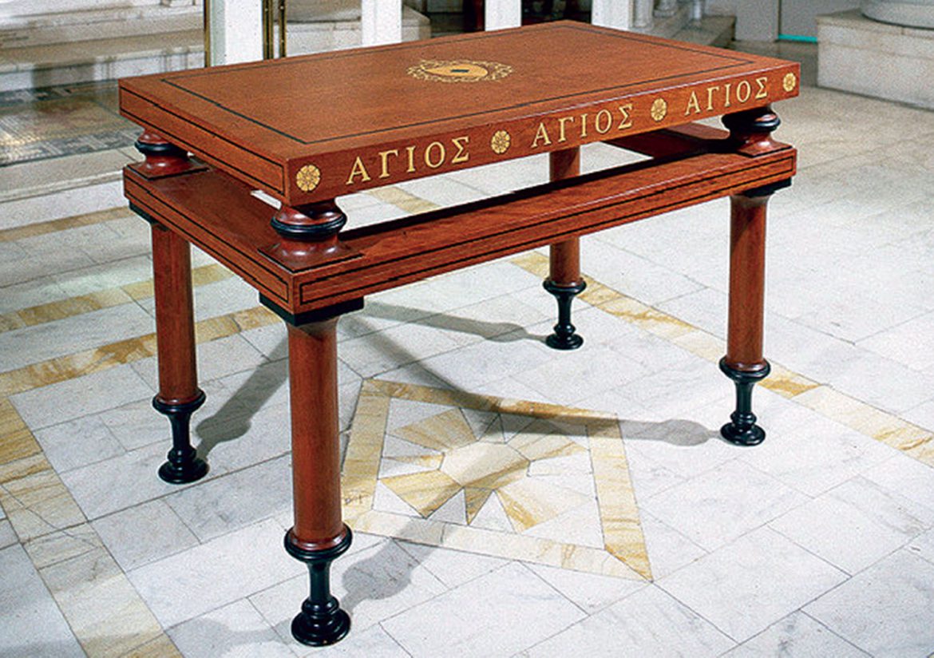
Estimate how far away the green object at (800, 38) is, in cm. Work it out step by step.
Endpoints: (778, 37), (817, 40)
True size ≈ 30.7 cm
Apparent size = √((817 − 778)² + (40 − 37)²) = 39 px
Focal length ≈ 1200 px
Depth = focal length × true size ÷ apparent size = 1200 × 30.7 ÷ 39 = 944.6 cm
